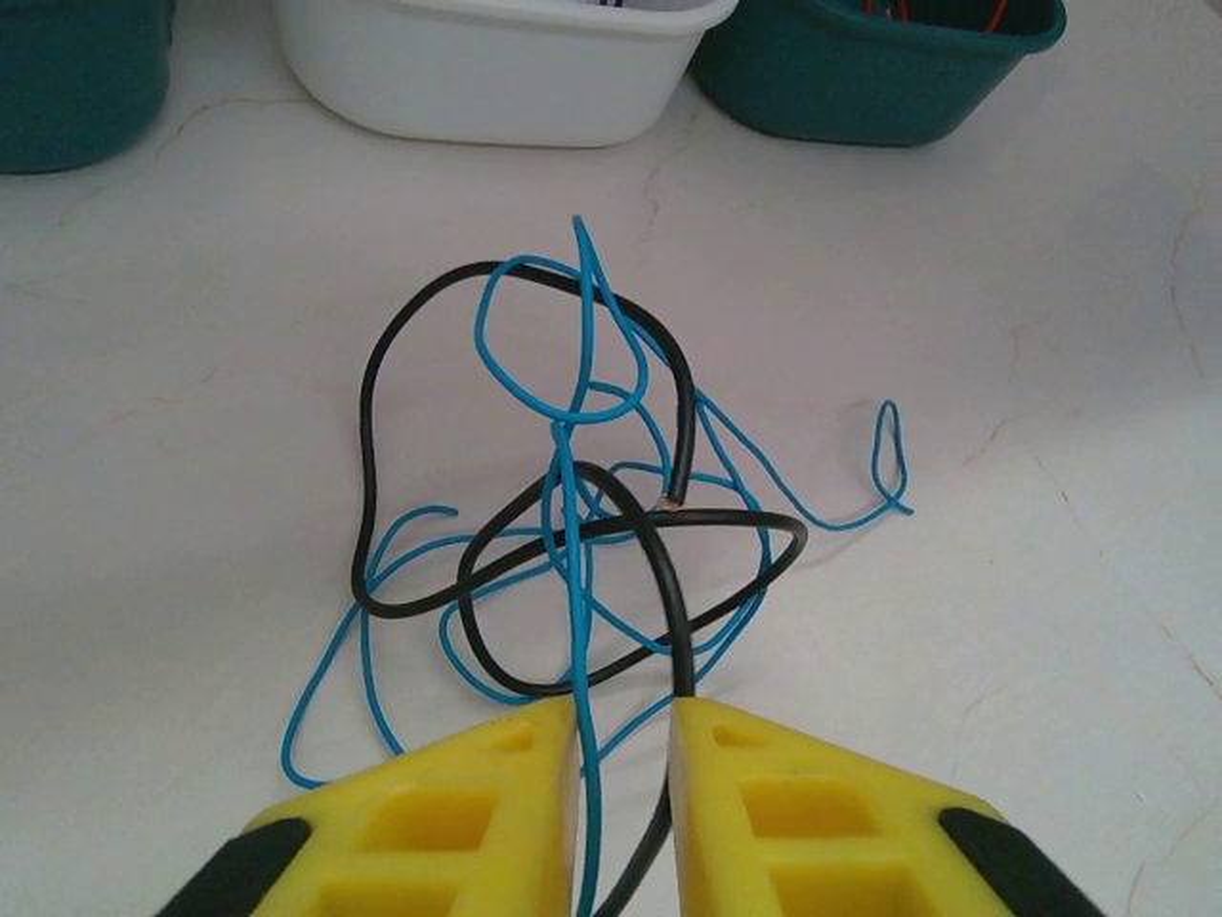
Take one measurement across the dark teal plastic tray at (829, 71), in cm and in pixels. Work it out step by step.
Physical size ≈ 13.1 cm
Edge pixels: (695, 73), (1007, 73)
Size in the image = 1007 − 695 = 312 px
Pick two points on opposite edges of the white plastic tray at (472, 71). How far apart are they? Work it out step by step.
Physical size ≈ 12.9 cm
Edge pixels: (296, 73), (680, 73)
Size in the image = 680 − 296 = 384 px
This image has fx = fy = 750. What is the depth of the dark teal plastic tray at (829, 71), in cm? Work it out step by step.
Depth = focal length × physical size ÷ size in the image = 750 × 13.1 ÷ 312 = 31.5 cm
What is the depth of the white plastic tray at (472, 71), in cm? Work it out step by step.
Depth = focal length × physical size ÷ size in the image = 750 × 12.9 ÷ 384 = 25.2 cm
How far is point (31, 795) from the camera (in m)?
0.153
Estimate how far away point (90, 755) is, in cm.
15.9
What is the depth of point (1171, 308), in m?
0.359
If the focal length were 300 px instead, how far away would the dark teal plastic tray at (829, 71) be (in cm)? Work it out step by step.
Depth = focal length × physical size ÷ size in the image = 300 × 13.1 ÷ 312 = 12.6 cm
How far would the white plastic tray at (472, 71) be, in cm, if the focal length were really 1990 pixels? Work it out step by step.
Depth = focal length × physical size ÷ size in the image = 1990 × 12.9 ÷ 384 = 66.9 cm
